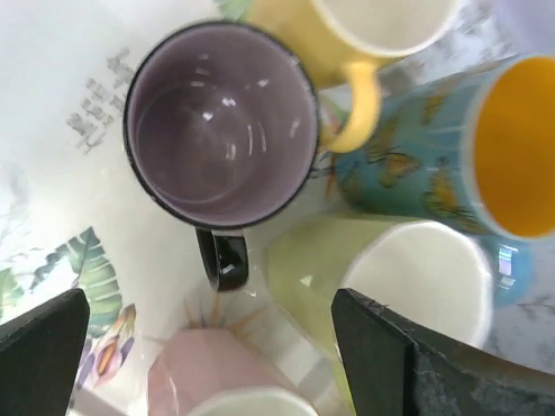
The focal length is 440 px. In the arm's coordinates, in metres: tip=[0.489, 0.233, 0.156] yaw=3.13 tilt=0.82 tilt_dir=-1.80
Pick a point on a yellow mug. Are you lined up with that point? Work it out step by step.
Yellow mug: at (363, 11)
Where the gripper would land if lowered straight down: (161, 260)
Offset right in the image: about 0.091 m
Offset up in the image: about 0.127 m
Image right, in the arm's axes = (cos(yaw), sin(yaw)) = (cos(3.13), sin(3.13)) = (-1.000, 0.012)
Image up, in the arm's axes = (-sin(yaw), cos(yaw)) = (-0.012, -1.000)
Move = offset right * image right + offset up * image up = 0.091 * (-1.000, 0.012) + 0.127 * (-0.012, -1.000) = (-0.093, -0.126) m
Goal = tip + move = (0.489, 0.233) + (-0.093, -0.126) = (0.396, 0.107) m
Length of the move = sqrt((-0.093)^2 + (-0.126)^2) = 0.157 m
Lined up (within 0.02 m)? 0.157 >= 0.02, so no
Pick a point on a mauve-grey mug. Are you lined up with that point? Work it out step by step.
Mauve-grey mug: at (221, 118)
Where the gripper would land if lowered straight down: (161, 260)
Offset right in the image: about 0.035 m
Offset up in the image: about 0.086 m
Image right, in the arm's axes = (cos(yaw), sin(yaw)) = (cos(3.13), sin(3.13)) = (-1.000, 0.012)
Image up, in the arm's axes = (-sin(yaw), cos(yaw)) = (-0.012, -1.000)
Move = offset right * image right + offset up * image up = 0.035 * (-1.000, 0.012) + 0.086 * (-0.012, -1.000) = (-0.036, -0.086) m
Goal = tip + move = (0.489, 0.233) + (-0.036, -0.086) = (0.453, 0.147) m
Length of the move = sqrt((-0.036)^2 + (-0.086)^2) = 0.093 m
Lined up (within 0.02 m)? 0.093 >= 0.02, so no
